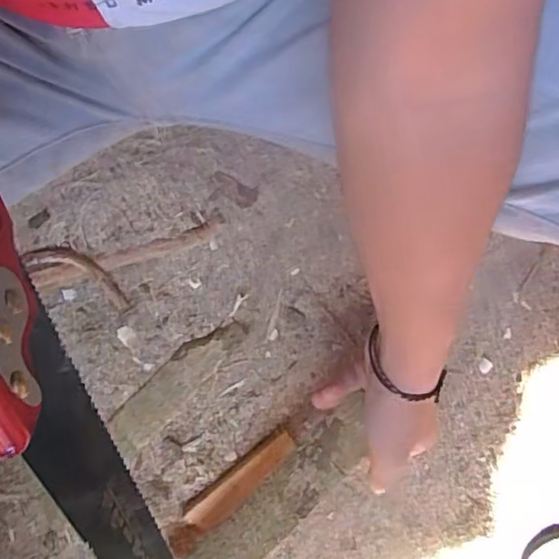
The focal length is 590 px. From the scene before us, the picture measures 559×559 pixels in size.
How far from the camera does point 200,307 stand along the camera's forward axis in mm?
565

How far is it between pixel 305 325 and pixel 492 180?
33.2cm

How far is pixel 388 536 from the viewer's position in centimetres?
56.2

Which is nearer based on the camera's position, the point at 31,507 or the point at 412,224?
the point at 412,224

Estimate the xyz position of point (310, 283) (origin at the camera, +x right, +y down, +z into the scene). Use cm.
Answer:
(2.9, 0.3, 57.2)

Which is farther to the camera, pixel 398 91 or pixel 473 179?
pixel 473 179

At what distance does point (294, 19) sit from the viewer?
30.5 centimetres

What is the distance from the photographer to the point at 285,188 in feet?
1.881

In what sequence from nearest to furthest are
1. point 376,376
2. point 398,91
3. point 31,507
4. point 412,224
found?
1. point 398,91
2. point 412,224
3. point 376,376
4. point 31,507

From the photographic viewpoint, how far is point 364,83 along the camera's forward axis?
9.31 inches

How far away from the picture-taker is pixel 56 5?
26.3 cm

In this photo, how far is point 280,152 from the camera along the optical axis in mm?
577

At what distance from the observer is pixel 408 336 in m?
0.351

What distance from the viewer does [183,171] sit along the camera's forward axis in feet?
1.875

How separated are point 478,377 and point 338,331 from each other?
0.133m

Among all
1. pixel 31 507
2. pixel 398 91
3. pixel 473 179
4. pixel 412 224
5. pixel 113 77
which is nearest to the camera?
pixel 398 91

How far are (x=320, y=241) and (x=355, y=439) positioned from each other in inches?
7.36

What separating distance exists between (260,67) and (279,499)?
332 mm

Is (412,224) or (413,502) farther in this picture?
(413,502)

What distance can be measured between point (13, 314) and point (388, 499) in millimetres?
415

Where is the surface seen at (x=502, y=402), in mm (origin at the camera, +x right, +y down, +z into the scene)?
(203, 111, 567)

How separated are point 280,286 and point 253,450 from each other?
14.9 centimetres

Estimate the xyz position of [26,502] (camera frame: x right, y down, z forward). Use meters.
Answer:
(-0.222, 0.194, 0.533)
